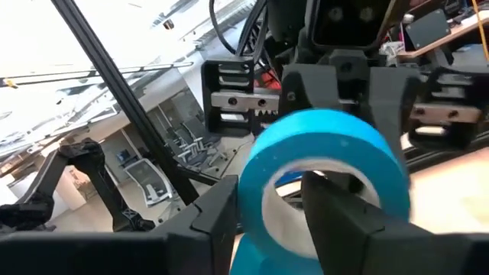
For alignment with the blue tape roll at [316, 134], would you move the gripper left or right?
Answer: right
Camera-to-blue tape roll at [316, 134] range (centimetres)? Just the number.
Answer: 8
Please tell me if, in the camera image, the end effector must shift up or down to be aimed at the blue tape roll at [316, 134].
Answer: up
